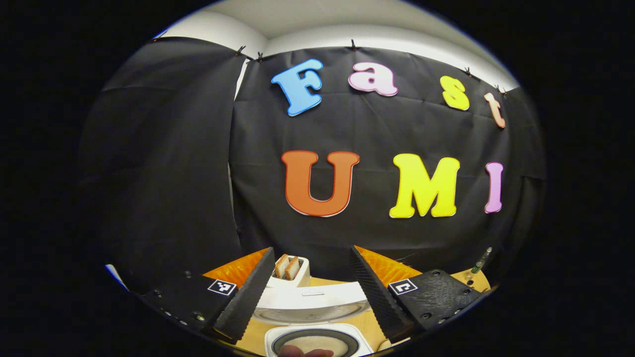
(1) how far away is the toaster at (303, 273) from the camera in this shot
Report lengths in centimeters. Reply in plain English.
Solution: In this image, the depth of the toaster at (303, 273) is roughly 43.4 centimetres.
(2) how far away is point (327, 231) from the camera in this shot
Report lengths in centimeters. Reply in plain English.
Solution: In this image, the depth of point (327, 231) is roughly 60.5 centimetres.
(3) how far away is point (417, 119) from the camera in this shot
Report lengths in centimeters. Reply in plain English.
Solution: In this image, the depth of point (417, 119) is roughly 51.1 centimetres.
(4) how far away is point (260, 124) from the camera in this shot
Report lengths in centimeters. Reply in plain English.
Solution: In this image, the depth of point (260, 124) is roughly 63.7 centimetres.
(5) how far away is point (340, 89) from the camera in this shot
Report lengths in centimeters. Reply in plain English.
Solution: In this image, the depth of point (340, 89) is roughly 56.9 centimetres.
